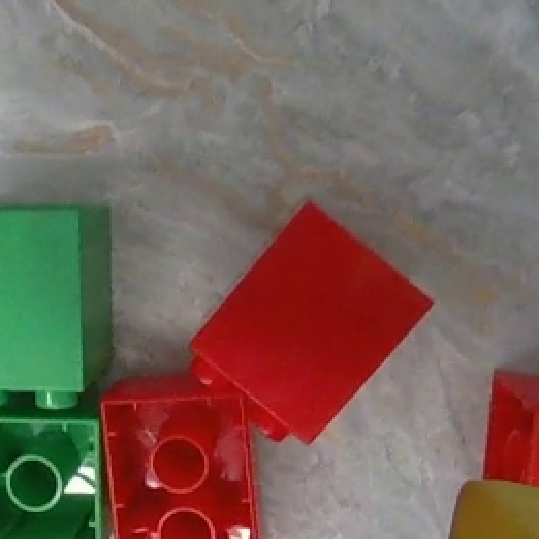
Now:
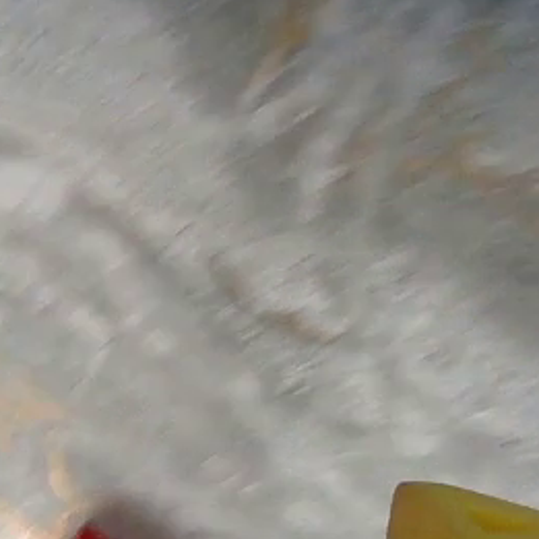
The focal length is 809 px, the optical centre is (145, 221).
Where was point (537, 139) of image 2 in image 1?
out of view
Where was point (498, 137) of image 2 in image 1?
out of view
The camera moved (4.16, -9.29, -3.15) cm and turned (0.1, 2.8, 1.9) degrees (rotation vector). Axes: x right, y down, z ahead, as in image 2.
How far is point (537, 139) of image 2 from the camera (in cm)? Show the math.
Match in image 1: out of view, so can't triangulate
Depth by eye ≈ 21.0 cm
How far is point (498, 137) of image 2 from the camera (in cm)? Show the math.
Match in image 1: out of view, so can't triangulate
Depth by eye ≈ 21.1 cm
